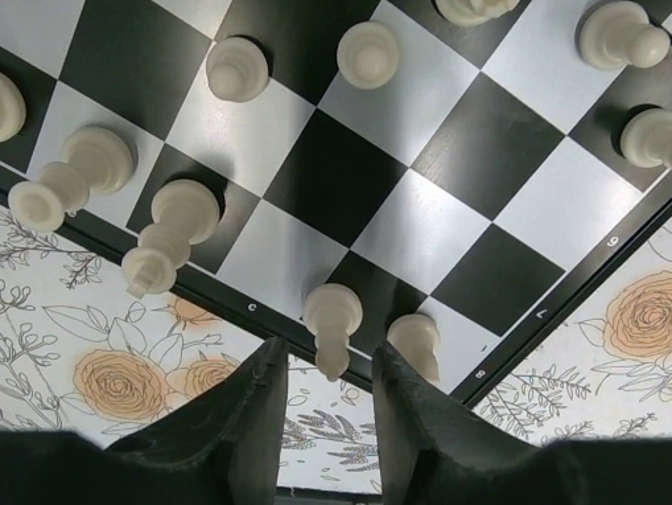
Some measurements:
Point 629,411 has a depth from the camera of 8.4 in.
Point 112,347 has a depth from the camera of 8.0 in.
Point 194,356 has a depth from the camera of 8.0 in.
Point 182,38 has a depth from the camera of 5.3 in.
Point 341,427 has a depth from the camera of 8.7 in.
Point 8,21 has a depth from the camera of 5.3 in.
